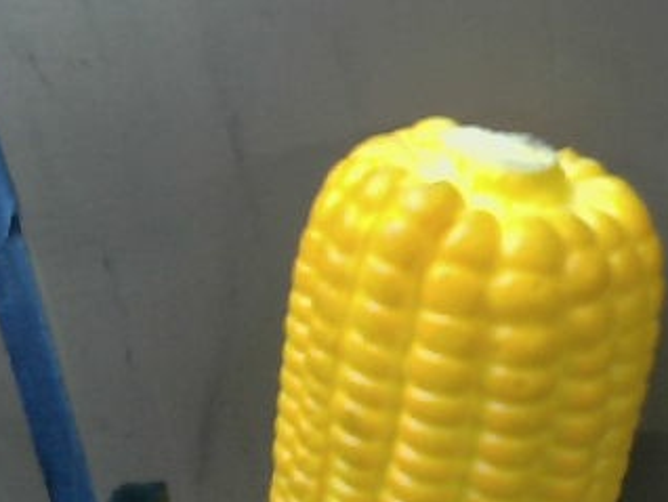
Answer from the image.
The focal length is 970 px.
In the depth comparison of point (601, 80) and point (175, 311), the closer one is point (601, 80).
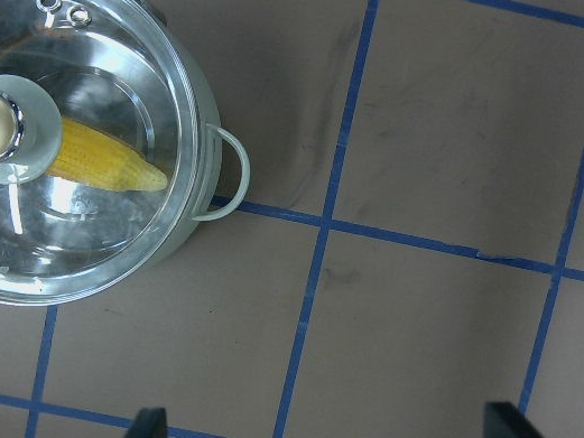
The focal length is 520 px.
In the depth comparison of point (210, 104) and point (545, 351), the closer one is point (210, 104).
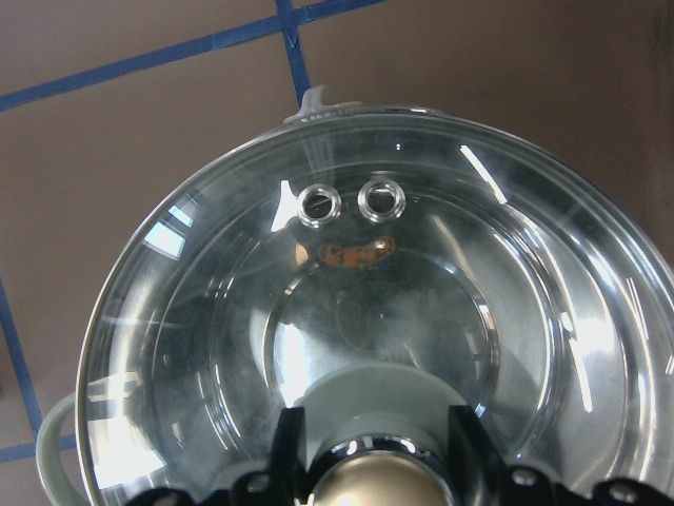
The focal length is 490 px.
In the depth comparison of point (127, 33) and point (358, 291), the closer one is point (358, 291).
